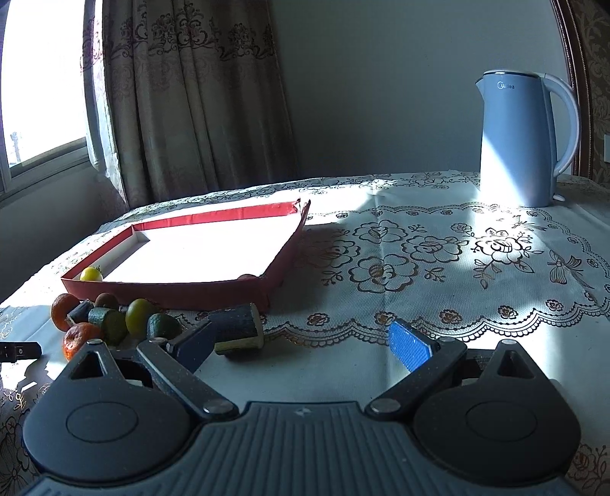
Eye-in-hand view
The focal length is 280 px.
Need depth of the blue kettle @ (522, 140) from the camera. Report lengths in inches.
Approximately 12.8 in.
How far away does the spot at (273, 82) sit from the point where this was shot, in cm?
Approximately 117.8 cm.
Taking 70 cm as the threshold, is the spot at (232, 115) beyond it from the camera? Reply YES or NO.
YES.
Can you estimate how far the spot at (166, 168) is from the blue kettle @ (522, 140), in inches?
Approximately 36.5 in.
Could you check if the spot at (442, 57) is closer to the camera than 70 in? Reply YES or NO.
YES.
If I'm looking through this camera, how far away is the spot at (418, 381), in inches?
Approximately 2.6 in.
